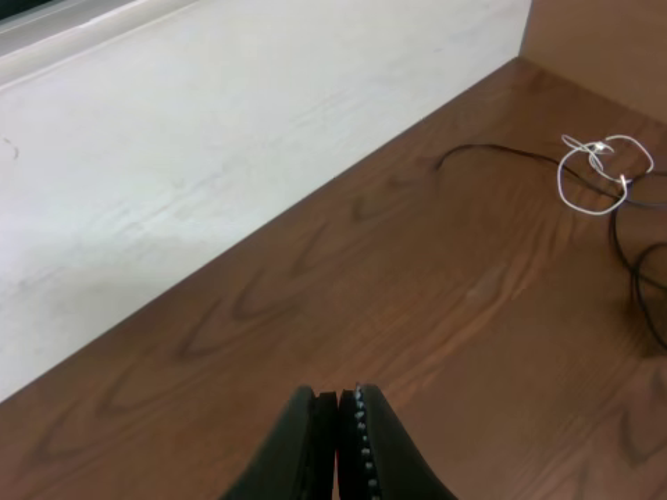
Estimate the distance that separates the spot at pixel (285, 186) and the spot at pixel (32, 349). Give it in centimeters. Return JSON. -> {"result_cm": 40.6}
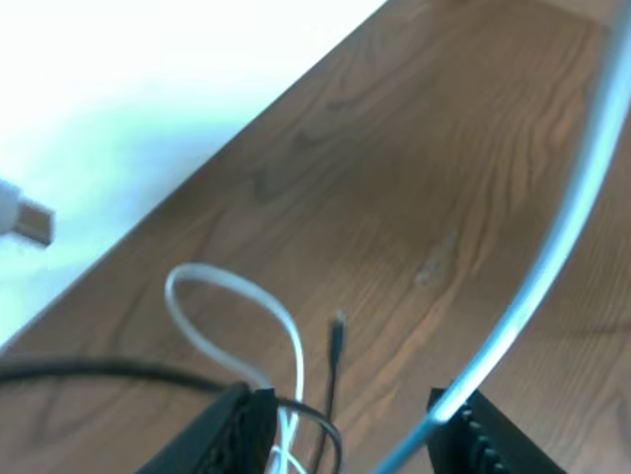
Estimate the distance that separates the spot at pixel (357, 410) and the spot at pixel (375, 444). Give it in centimeters. Return JSON. -> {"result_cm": 3.4}
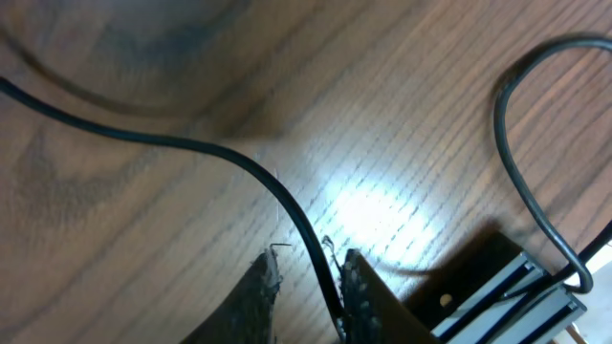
Estimate the distance that separates the spot at pixel (181, 299) and the spot at pixel (555, 204). Give it in centimeters. Return JSON. -> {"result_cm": 21.2}
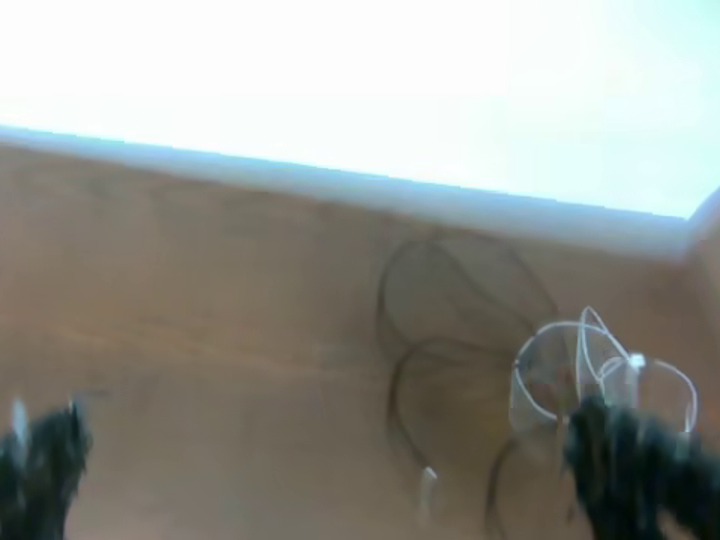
Estimate the distance that separates the spot at pixel (395, 260) and the spot at pixel (455, 69). Give it in centimeters. Return JSON. -> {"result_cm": 25.3}
